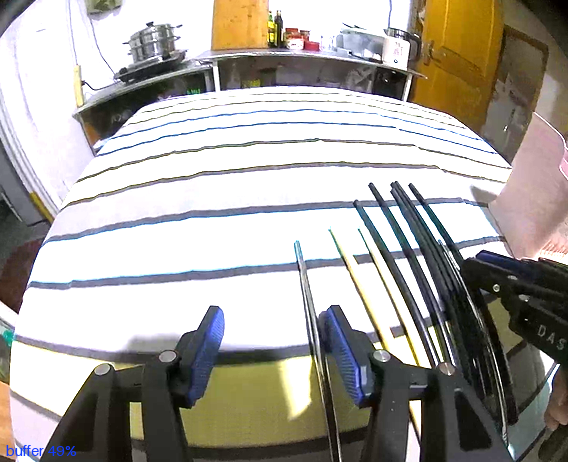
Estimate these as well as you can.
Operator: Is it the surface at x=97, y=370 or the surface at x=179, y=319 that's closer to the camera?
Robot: Comparing the surface at x=97, y=370 and the surface at x=179, y=319, the smaller distance from the camera belongs to the surface at x=97, y=370.
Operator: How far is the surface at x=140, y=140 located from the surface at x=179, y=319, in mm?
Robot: The segment joining the surface at x=140, y=140 and the surface at x=179, y=319 has a length of 267 mm.
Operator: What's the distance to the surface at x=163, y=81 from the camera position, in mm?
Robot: The z-distance from the camera to the surface at x=163, y=81 is 857 mm.
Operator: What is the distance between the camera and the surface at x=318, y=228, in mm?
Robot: From where the picture was taken, the surface at x=318, y=228 is about 163 mm away.
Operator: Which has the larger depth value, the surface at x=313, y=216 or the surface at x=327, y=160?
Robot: Comparing the surface at x=327, y=160 and the surface at x=313, y=216, the more distant object is the surface at x=327, y=160.
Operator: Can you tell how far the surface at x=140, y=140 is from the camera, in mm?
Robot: The distance between the lens and the surface at x=140, y=140 is 260 mm.
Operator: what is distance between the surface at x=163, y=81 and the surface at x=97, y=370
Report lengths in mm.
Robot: The straight-line distance between the surface at x=163, y=81 and the surface at x=97, y=370 is 1236 mm.
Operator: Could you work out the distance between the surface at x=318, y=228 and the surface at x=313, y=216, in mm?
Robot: The real-world distance between the surface at x=318, y=228 and the surface at x=313, y=216 is approximately 12 mm.
